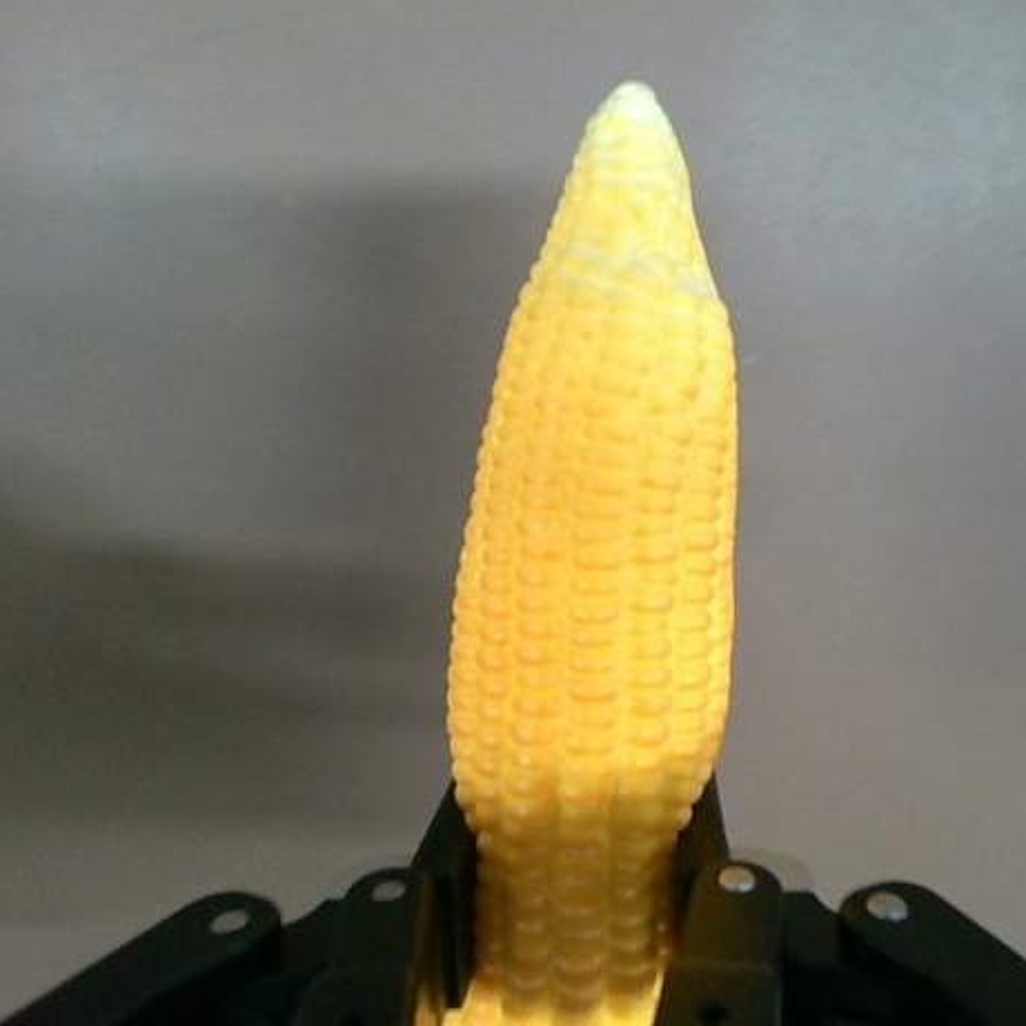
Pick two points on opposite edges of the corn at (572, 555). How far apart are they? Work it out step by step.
True span ≈ 4.3 cm
Opposite edges: (464, 551), (730, 561)
Apparent span = √((730 − 464)² + (561 − 551)²) = 266 px
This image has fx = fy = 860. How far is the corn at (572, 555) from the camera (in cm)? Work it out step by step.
Depth = focal length × true span ÷ apparent span = 860 × 4.3 ÷ 266 = 13.9 cm
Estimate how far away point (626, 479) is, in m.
0.128
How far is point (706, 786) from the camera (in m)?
0.146
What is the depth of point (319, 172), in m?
0.300
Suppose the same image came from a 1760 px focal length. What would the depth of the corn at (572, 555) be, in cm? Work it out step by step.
Depth = focal length × true span ÷ apparent span = 1760 × 4.3 ÷ 266 = 28.5 cm
